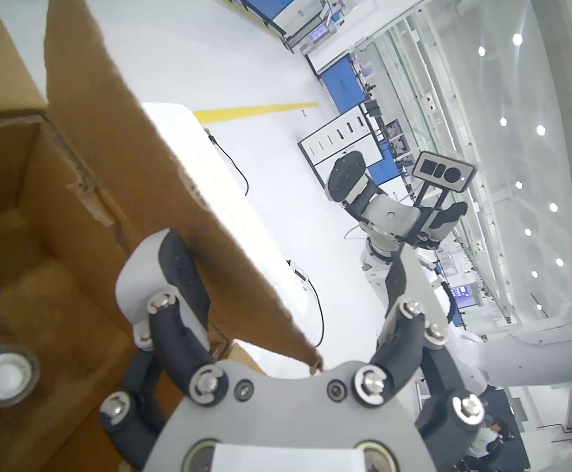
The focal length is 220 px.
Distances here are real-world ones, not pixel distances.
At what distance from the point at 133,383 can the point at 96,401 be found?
0.241m

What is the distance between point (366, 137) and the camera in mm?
2600

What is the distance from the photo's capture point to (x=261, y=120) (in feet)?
7.656

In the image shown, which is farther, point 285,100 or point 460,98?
point 460,98

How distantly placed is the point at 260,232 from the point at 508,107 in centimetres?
675.6

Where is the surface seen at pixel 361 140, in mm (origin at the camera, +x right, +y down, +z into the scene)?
(909, -1151, 2633)

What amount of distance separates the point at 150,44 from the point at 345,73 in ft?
16.454

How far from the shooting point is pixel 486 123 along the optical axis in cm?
477.9

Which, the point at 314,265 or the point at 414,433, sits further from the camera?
the point at 314,265

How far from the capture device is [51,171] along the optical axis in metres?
0.159

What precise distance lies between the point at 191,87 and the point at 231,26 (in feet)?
5.660

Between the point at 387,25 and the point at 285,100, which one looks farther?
the point at 387,25

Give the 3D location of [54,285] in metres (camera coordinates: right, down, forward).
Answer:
(-0.248, 0.053, 0.225)

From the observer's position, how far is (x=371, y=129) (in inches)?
100.16

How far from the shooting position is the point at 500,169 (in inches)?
195.29

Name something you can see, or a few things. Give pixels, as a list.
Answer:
- cable (235, 168)

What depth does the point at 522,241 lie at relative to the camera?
4.968 metres

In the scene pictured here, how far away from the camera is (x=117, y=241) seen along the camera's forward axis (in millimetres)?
170
